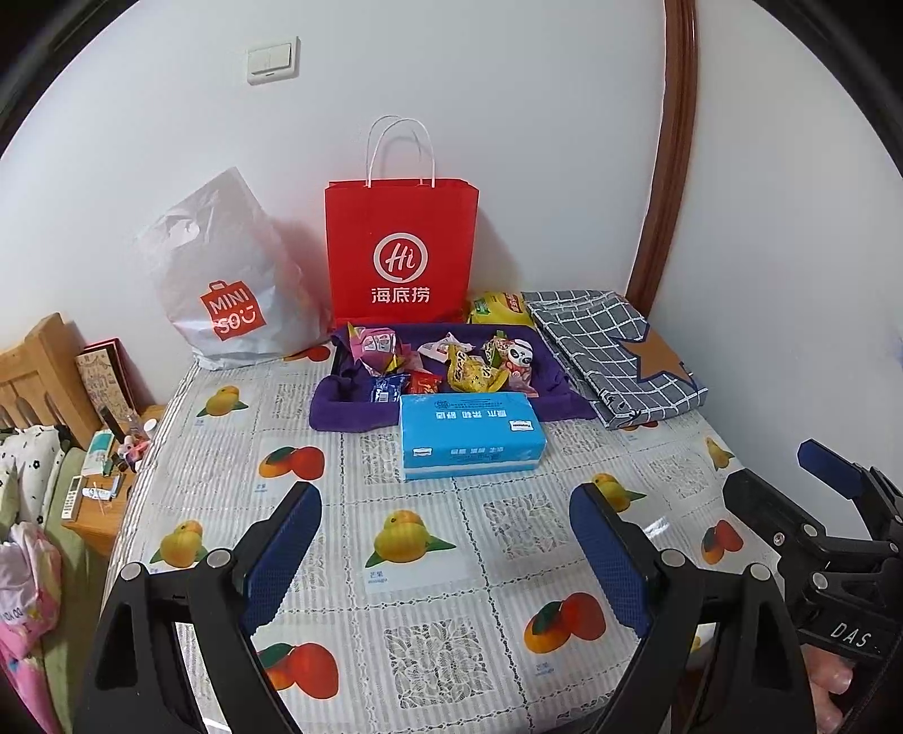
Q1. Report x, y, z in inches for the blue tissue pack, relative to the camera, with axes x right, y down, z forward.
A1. (0.3, 1.7, 14.2)

